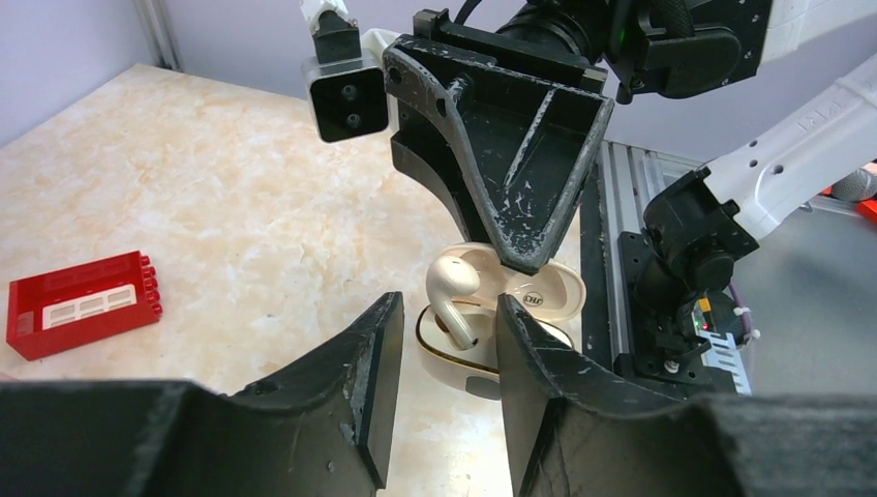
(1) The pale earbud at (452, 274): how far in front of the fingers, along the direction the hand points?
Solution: Looks like 6 millimeters.
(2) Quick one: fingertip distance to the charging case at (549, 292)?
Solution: Looks like 35 millimeters.
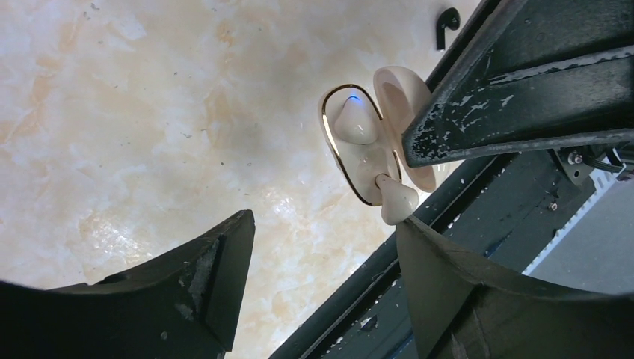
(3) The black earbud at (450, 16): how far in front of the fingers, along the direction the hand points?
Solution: Looks like 181 millimeters.
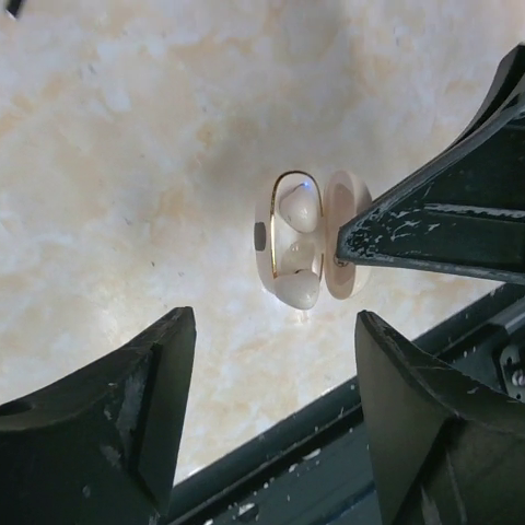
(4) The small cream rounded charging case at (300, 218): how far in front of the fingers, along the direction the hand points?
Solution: Looks like 54 millimeters.
